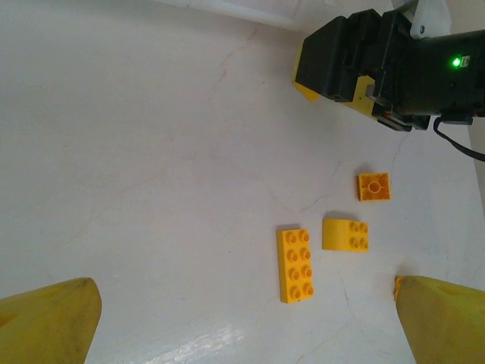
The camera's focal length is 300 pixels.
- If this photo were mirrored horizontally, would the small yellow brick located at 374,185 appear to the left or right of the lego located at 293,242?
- Left.
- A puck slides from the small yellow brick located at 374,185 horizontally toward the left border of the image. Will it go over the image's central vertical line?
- Yes.
